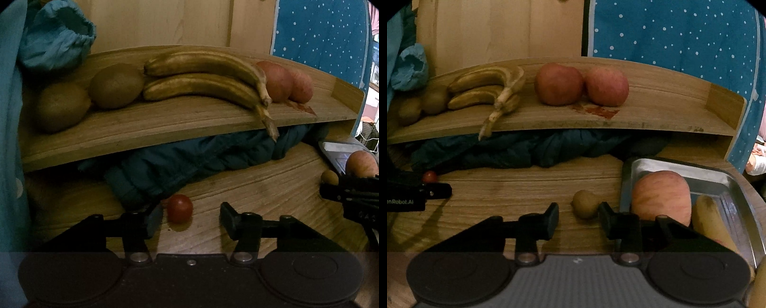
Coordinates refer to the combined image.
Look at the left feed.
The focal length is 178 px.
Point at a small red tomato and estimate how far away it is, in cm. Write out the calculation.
Position in the image: (179, 208)
Opposite edges: (166, 213), (192, 204)
Size in the image = sqrt((192 - 166)**2 + (213 - 204)**2) = 28 px
True size ~ 2.4 cm
Depth = focal length * true size / size in the image = 178 * 2.4 / 28 = 15.3 cm
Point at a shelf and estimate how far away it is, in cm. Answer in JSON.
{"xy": [166, 123], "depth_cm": 16.5}
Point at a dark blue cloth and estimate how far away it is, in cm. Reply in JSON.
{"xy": [189, 161], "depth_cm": 16.9}
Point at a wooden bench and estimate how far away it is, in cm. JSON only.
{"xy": [261, 197], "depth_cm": 18.8}
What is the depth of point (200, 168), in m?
0.18
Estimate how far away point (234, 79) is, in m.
0.20
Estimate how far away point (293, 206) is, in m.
0.18
